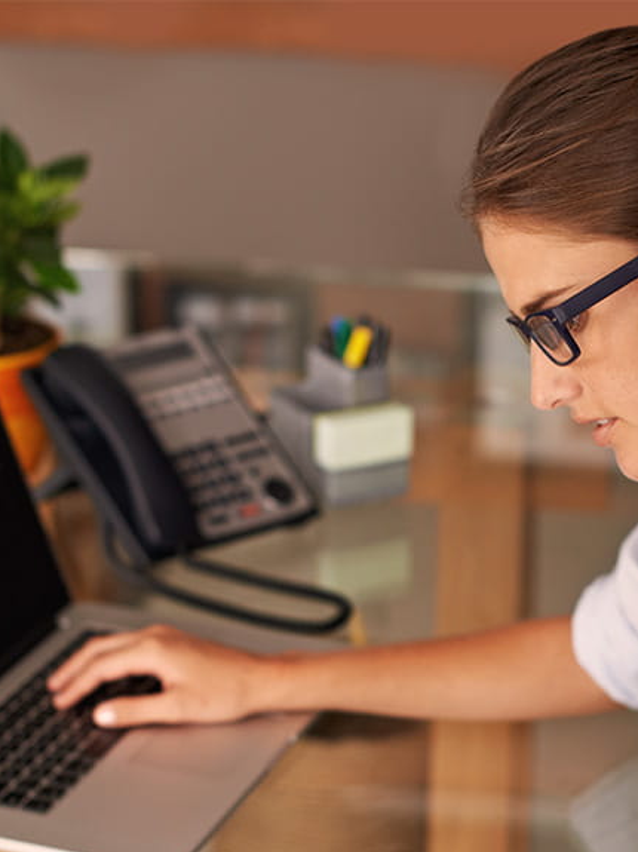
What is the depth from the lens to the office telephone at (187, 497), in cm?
155.8
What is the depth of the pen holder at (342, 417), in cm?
162.2
